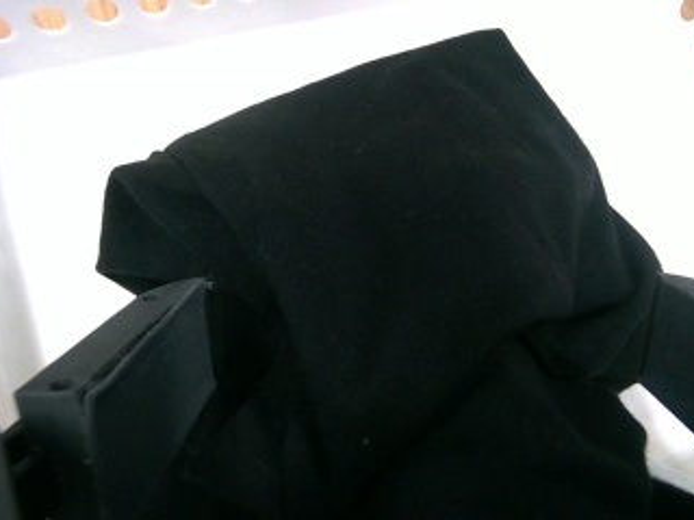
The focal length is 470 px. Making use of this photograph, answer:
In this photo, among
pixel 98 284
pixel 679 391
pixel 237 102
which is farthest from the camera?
pixel 237 102

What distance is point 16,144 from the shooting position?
158 millimetres

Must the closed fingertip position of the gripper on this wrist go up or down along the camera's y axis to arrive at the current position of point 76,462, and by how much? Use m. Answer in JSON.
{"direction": "down", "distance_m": 0.017}

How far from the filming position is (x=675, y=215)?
0.172m

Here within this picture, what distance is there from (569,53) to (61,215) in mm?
199

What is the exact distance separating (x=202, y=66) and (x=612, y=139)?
0.159 m

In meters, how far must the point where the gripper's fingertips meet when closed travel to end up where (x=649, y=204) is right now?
0.120

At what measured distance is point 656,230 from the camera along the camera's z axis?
169mm

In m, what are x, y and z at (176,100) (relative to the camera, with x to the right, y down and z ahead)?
(-0.058, -0.055, 0.167)

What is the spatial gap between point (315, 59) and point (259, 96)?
0.087 feet

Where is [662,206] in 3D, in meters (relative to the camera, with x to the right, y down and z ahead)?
(0.122, -0.021, 0.173)

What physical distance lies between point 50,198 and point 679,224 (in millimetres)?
221

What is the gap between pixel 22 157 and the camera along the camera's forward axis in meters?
0.157

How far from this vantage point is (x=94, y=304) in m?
0.145

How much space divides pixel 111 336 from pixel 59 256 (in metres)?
0.098

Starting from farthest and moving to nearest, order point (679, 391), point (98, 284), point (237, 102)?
point (237, 102), point (98, 284), point (679, 391)

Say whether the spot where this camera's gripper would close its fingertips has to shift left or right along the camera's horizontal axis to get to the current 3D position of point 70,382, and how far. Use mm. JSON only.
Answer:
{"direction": "left", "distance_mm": 50}

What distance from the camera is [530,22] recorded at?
0.193 m

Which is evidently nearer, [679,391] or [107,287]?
[679,391]

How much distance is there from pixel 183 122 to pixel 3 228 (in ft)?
0.206

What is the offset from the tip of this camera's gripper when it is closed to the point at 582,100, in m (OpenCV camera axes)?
(0.078, -0.071, 0.072)

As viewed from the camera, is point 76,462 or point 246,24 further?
point 246,24

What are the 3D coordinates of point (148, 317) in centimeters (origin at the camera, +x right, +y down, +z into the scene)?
(-3.0, 0.9, 7.3)

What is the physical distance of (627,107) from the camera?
0.607ft

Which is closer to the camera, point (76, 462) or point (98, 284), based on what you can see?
point (76, 462)

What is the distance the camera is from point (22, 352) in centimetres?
13.9

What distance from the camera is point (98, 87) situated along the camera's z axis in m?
0.166
